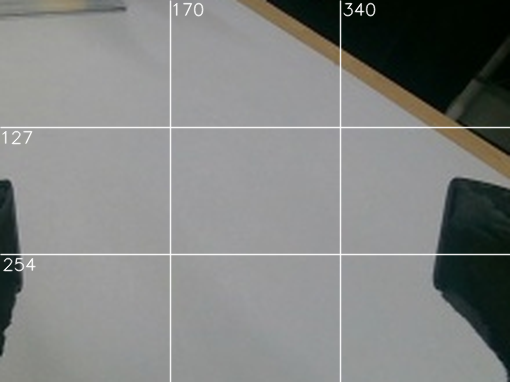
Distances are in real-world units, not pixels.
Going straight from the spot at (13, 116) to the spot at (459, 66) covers 1637 mm.
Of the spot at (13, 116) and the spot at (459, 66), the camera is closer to the spot at (13, 116).
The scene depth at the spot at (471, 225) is 92 mm.
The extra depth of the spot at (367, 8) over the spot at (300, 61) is 1377 mm.
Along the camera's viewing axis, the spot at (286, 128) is 332 mm out.
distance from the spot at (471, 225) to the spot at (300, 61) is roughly 351 mm
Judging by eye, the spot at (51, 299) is 174 mm from the camera.
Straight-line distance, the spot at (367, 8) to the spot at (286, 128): 1629 mm.
